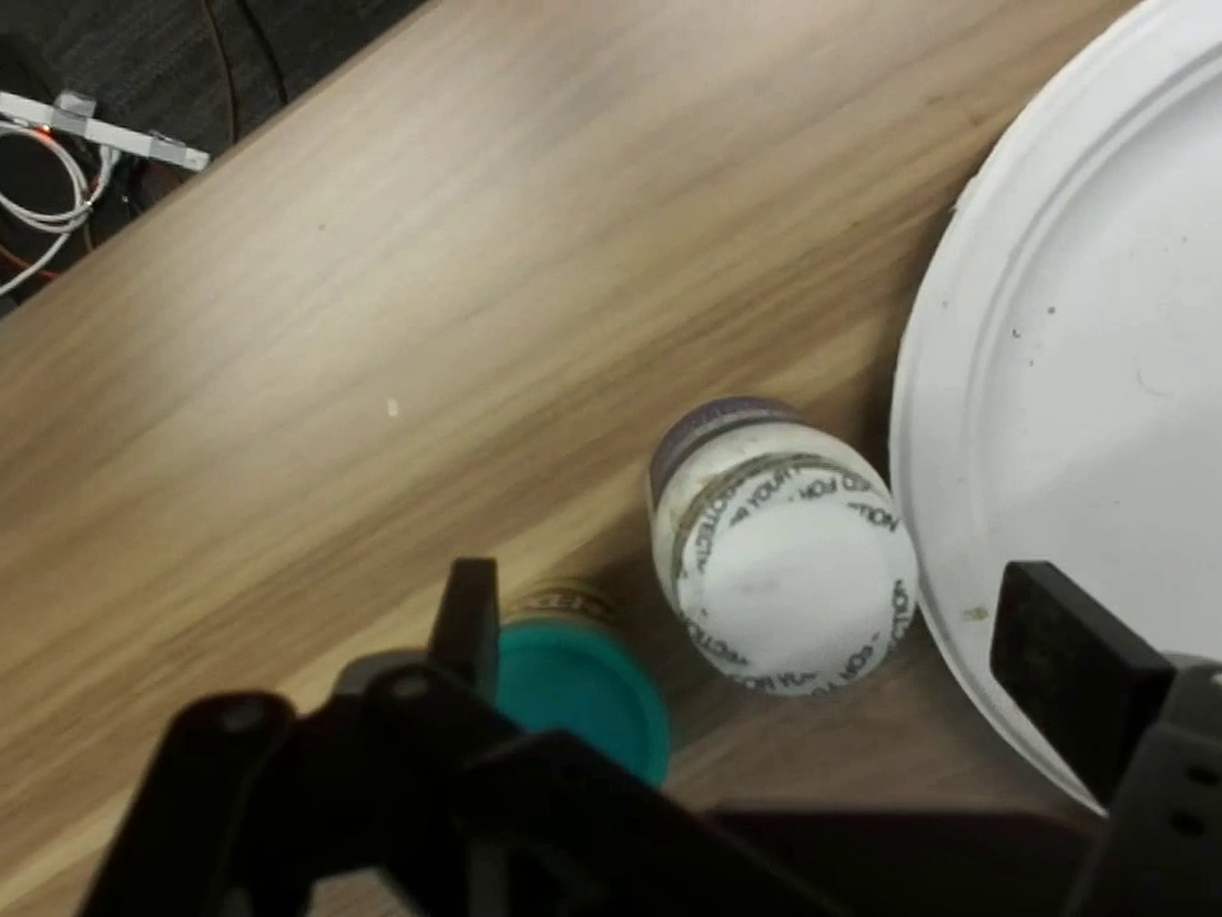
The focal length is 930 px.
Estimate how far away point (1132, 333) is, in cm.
22.1
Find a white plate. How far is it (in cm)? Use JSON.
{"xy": [1138, 392], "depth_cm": 22.4}
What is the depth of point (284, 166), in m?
0.228
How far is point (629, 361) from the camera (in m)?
0.231
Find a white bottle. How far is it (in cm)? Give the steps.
Position in the image: (782, 545)
Edge pixels: (667, 595), (887, 491)
Size in the image = sqrt((887 - 667)^2 + (595 - 491)^2) = 243 px
Physical size ≈ 4.0 cm
Distance = focal length * physical size / size in the image = 930 * 4.0 / 243 = 15.3 cm
